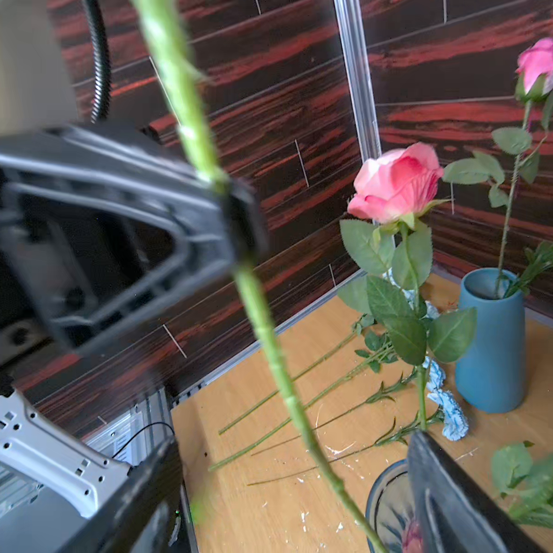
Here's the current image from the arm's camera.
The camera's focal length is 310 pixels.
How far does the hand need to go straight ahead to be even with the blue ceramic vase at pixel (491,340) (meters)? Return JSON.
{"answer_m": 0.291}
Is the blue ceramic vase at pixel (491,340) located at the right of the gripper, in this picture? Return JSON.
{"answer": true}
